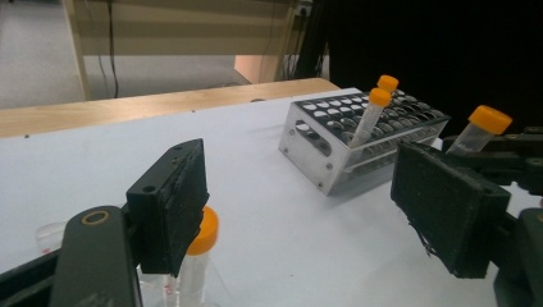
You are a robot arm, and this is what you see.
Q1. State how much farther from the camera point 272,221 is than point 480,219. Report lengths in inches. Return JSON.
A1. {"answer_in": 8.6}

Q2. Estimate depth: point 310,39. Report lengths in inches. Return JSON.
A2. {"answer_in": 57.3}

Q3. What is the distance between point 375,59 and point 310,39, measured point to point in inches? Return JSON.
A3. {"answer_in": 14.6}

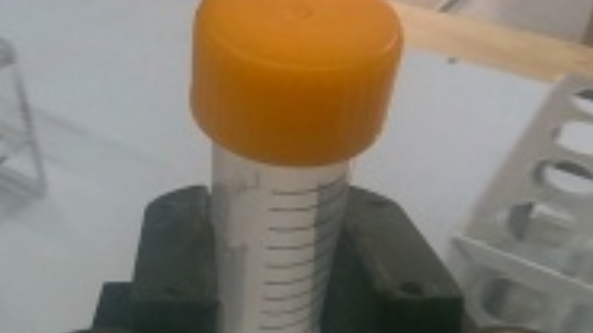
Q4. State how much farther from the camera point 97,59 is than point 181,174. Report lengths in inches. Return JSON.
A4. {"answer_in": 3.4}

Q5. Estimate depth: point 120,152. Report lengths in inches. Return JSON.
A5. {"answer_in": 13.3}

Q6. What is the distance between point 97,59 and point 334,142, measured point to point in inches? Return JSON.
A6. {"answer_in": 14.5}

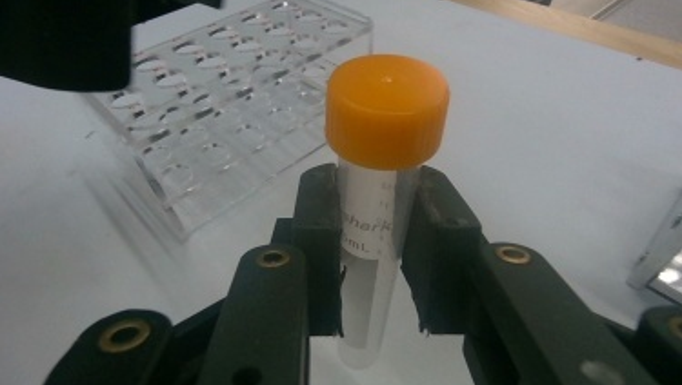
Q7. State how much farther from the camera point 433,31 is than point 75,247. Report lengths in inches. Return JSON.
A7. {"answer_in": 6.2}

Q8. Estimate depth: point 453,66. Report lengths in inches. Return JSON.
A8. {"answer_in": 13.2}

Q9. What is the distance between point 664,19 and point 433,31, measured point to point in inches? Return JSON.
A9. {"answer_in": 84.4}

